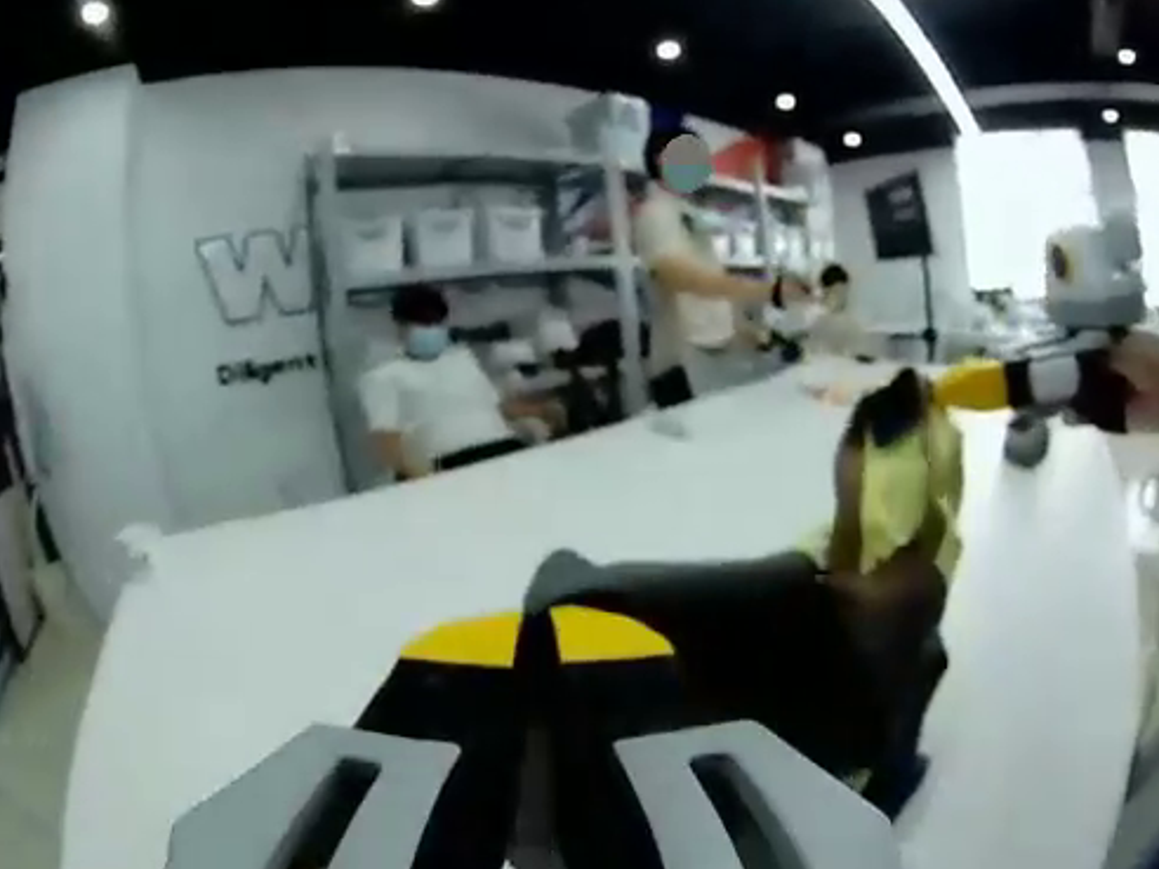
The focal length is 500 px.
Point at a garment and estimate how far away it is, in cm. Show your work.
Location: (444, 399)
Edges: (368, 425), (494, 384)
Size in the image = sqrt((494 - 368)**2 + (425 - 384)**2) = 133 px
Real size ~ 51.1 cm
Depth = focal length * real size / size in the image = 500 * 51.1 / 133 = 192.1 cm
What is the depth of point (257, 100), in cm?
212.7
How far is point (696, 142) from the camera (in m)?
1.575
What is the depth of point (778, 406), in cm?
128.2
